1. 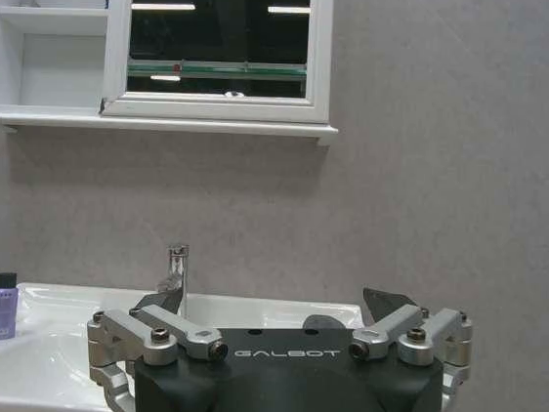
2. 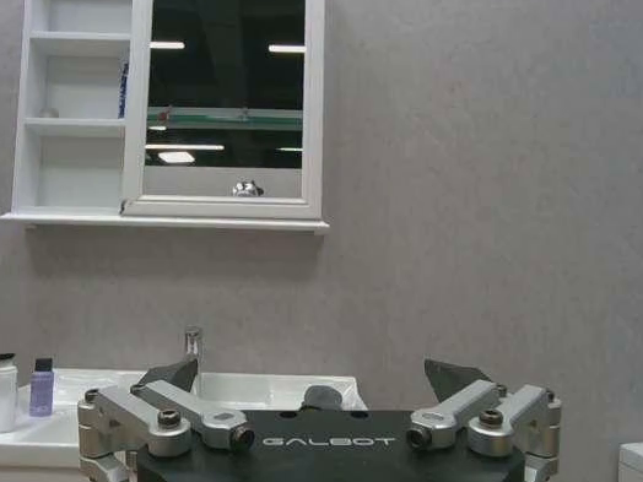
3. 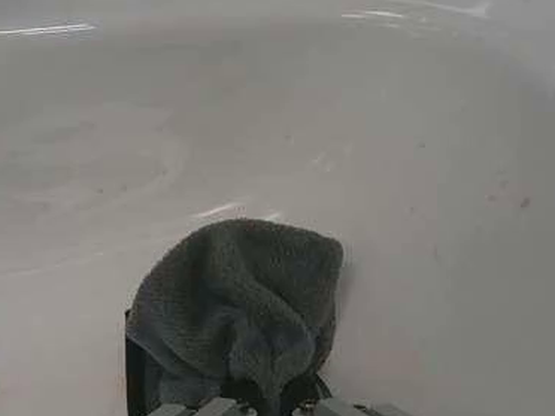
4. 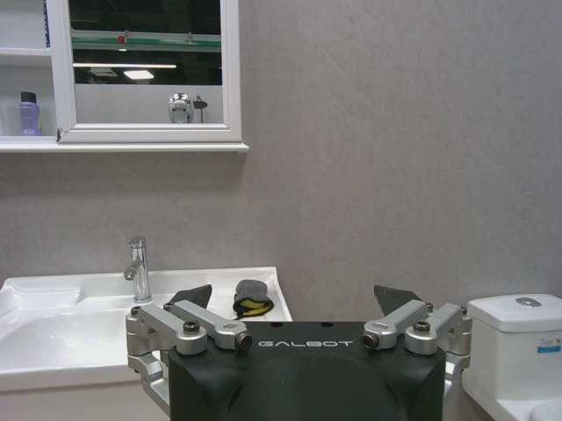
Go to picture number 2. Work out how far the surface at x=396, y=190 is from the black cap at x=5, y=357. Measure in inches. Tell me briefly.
Straight line: 38.0 inches.
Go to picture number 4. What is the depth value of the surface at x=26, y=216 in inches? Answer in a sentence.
I'd estimate 39.3 inches.
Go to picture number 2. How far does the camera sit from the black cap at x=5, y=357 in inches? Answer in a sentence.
Its depth is about 33.4 inches.
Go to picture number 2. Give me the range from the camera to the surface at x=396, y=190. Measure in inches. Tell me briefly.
Depth: 50.2 inches.
